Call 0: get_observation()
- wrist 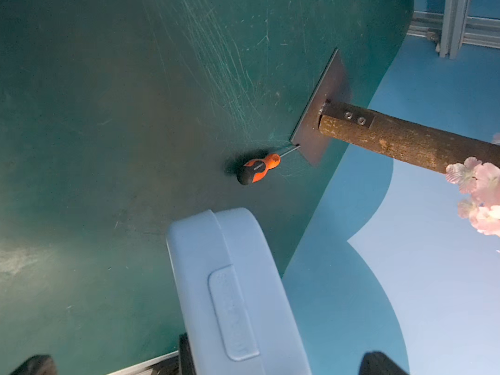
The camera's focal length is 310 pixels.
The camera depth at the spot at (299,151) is 532mm.
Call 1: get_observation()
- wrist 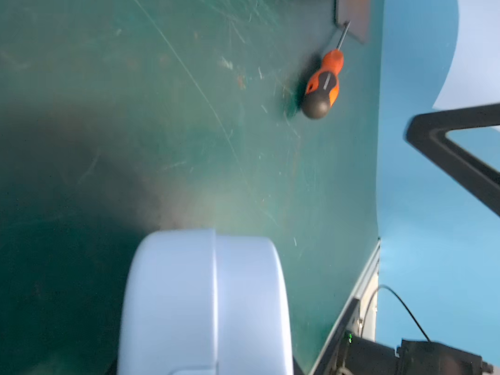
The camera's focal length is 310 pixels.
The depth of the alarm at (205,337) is 72mm.
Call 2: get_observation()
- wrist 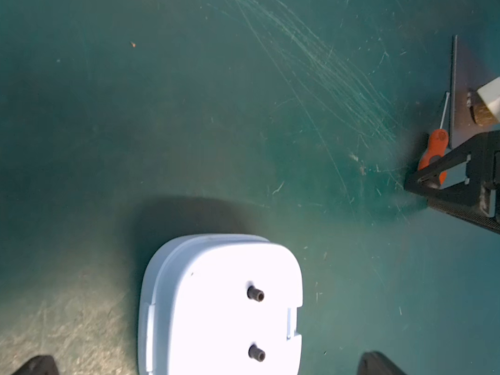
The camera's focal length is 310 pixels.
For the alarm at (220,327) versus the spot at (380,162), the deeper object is the spot at (380,162).
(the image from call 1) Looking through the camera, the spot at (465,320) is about 650mm away.
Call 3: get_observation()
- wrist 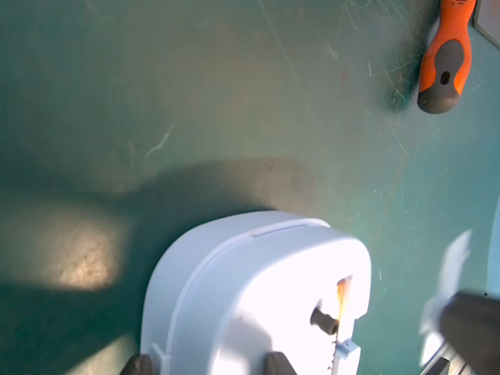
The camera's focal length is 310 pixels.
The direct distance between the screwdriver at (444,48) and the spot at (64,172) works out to 231mm.
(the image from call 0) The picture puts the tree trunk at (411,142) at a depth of 439mm.
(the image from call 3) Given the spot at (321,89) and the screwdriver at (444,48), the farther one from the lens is the screwdriver at (444,48).
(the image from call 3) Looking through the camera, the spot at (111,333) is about 98mm away.
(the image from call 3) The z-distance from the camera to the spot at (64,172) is 78mm.
